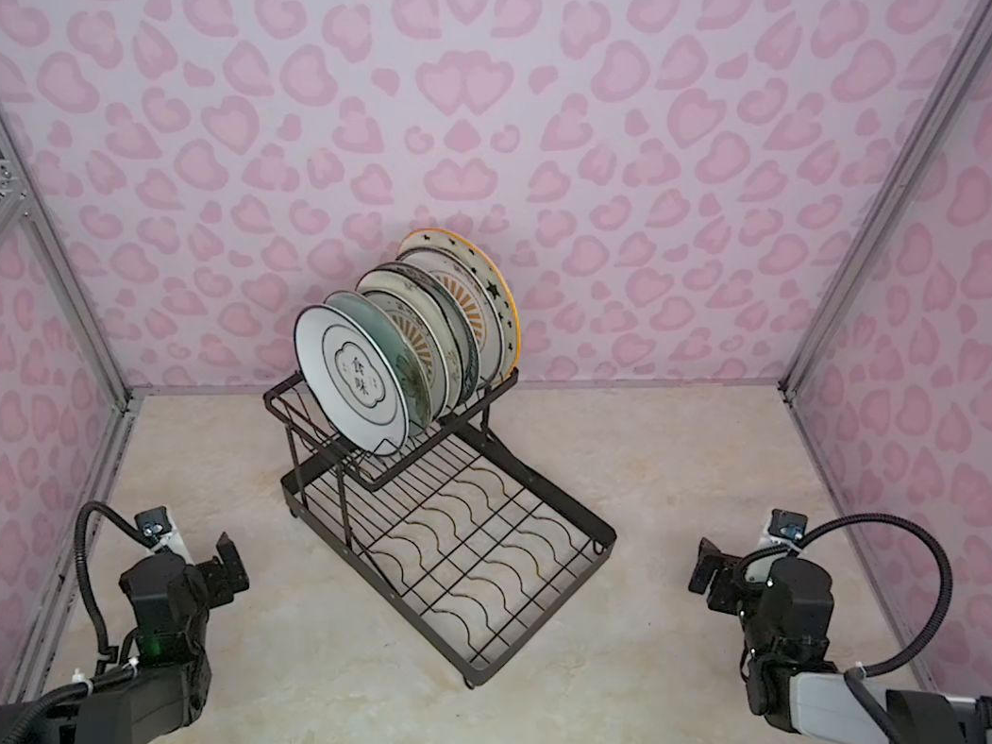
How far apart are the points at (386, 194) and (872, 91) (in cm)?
63.2
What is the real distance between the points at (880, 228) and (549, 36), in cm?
55.1
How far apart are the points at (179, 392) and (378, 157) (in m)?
0.554
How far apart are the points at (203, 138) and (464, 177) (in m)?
0.353
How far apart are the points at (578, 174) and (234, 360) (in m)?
0.632
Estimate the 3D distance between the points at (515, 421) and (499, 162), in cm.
41.4
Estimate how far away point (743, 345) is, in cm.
120.5
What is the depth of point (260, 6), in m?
0.822
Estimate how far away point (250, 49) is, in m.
0.856
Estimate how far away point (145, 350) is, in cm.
120.4
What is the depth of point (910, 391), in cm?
99.7
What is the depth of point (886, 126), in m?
0.921
